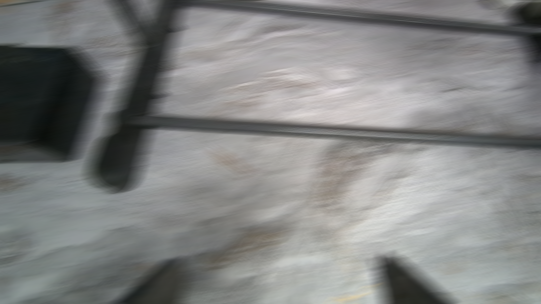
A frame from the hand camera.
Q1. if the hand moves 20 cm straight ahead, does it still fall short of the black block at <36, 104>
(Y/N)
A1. N

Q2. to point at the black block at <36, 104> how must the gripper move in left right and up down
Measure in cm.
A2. left 22 cm; up 4 cm

